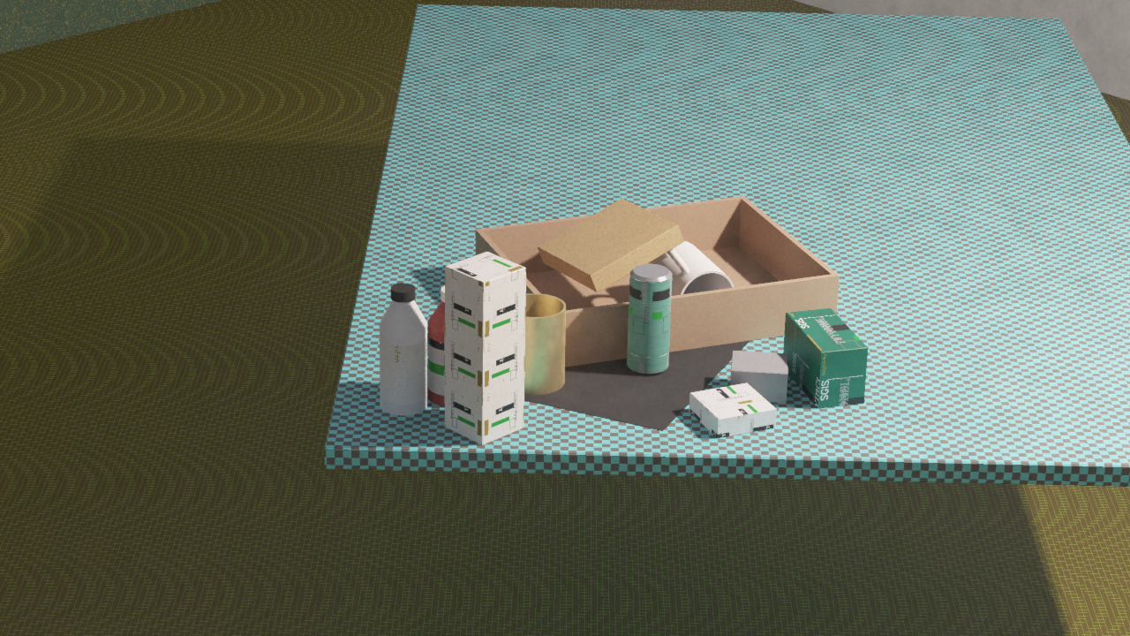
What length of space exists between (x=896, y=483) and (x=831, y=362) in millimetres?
1323

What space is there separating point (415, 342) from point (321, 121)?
301.4 centimetres

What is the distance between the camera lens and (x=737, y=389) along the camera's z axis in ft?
10.368

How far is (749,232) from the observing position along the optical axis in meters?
3.601

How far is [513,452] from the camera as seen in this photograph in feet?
10.016

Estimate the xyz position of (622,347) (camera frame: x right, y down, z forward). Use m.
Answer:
(0.074, 0.038, 3.288)

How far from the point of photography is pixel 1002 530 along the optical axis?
4287 mm

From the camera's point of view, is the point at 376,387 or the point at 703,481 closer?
the point at 376,387

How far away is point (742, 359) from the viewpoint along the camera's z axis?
10.517ft

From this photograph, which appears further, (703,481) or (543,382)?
(703,481)

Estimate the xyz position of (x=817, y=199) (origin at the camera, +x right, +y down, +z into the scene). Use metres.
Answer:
(0.376, -0.177, 3.824)

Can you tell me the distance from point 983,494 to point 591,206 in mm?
1032

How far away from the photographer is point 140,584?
160.16 inches

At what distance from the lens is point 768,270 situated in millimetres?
3556

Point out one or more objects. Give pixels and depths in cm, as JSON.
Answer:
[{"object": "bottle", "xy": [403, 354], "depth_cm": 310.1}, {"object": "can", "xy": [649, 319], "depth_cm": 321.4}]

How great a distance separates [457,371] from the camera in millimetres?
3060

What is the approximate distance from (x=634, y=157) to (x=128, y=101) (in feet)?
8.144
